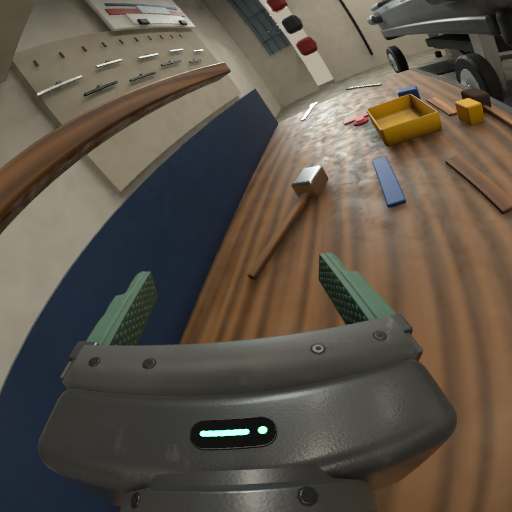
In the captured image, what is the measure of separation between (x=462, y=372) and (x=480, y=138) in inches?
18.91

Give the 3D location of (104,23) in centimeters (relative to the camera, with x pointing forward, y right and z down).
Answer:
(210.5, -227.7, -349.4)

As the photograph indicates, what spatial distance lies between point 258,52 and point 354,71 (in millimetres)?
3142

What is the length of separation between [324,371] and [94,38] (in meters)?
3.992

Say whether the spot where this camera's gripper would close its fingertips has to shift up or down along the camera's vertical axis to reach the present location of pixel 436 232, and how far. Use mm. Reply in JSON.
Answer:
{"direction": "up", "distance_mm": 47}

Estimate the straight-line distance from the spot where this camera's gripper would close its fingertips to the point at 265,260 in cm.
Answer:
30.7

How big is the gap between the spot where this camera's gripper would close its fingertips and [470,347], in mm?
247

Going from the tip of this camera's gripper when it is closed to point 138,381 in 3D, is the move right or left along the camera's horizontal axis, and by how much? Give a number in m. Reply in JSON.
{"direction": "left", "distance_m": 0.020}

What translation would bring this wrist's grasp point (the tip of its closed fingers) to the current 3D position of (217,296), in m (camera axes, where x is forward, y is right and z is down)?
(0.334, -0.064, 0.068)

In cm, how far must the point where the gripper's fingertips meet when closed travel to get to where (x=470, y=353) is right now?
24.6

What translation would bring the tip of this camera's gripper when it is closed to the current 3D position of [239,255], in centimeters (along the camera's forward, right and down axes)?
(39.2, -2.3, -1.4)

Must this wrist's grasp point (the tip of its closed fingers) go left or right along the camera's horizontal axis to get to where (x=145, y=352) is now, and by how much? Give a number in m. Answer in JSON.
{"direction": "left", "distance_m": 0.022}

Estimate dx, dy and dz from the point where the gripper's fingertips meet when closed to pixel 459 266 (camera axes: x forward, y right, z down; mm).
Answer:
(79, 267, 0)

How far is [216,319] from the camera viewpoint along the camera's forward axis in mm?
448

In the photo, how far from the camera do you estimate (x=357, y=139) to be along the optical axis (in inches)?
24.67

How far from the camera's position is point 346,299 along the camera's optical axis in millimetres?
119

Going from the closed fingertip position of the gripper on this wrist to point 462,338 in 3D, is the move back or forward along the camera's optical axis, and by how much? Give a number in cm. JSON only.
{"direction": "forward", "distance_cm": 2.8}

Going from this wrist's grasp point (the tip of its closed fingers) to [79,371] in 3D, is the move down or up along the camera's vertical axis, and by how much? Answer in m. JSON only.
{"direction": "down", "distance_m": 0.024}

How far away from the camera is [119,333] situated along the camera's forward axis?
102 mm

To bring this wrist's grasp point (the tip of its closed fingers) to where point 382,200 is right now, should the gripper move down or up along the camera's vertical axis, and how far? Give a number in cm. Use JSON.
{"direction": "up", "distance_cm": 11.3}
